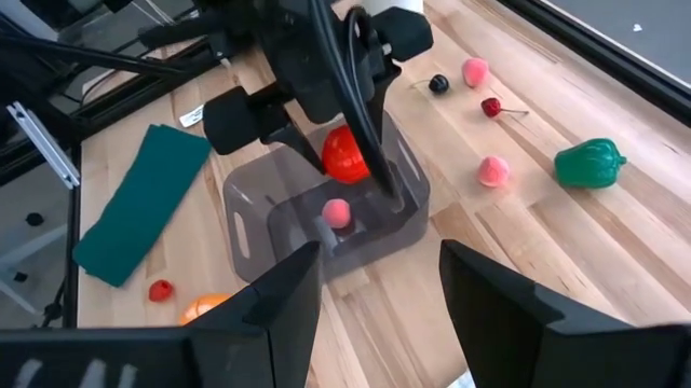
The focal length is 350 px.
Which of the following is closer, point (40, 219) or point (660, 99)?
point (660, 99)

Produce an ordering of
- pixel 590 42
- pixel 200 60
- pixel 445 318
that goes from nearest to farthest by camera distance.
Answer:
pixel 445 318 → pixel 590 42 → pixel 200 60

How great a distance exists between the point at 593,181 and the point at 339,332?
0.289 metres

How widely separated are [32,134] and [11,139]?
6.87 inches

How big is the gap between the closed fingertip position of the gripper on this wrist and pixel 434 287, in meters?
0.262

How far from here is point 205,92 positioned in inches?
24.34

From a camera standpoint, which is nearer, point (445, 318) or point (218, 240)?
point (445, 318)

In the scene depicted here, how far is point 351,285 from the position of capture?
0.374 m

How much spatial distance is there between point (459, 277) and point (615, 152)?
331mm

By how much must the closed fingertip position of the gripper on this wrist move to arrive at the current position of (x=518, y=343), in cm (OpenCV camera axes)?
(2.0, 0.9, -4.5)

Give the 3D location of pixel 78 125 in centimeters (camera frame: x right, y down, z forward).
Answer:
(-49.8, -12.7, 62.9)

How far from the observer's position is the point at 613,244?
0.325 meters

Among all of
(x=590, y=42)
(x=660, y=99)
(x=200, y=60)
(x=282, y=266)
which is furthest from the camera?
(x=200, y=60)

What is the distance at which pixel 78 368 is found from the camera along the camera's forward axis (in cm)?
3.6

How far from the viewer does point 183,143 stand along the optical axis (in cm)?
54.7

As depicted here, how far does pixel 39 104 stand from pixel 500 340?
77.0 centimetres

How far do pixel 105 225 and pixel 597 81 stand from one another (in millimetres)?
684

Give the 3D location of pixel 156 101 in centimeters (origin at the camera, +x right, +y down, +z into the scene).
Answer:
(-36.5, -17.4, 64.6)

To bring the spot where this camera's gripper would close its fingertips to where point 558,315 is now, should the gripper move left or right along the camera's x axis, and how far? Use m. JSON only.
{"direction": "right", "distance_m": 0.026}

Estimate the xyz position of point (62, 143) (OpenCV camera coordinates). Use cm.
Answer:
(-52.8, -9.3, 62.9)

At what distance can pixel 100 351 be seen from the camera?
0.116 feet

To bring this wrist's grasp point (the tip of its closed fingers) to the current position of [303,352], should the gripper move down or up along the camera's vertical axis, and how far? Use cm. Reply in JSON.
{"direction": "down", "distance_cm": 1.9}

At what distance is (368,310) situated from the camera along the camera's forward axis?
0.355 metres

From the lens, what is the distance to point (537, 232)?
349 millimetres

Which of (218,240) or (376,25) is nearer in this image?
(376,25)

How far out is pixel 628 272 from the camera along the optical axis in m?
0.310

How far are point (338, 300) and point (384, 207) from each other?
0.383 feet
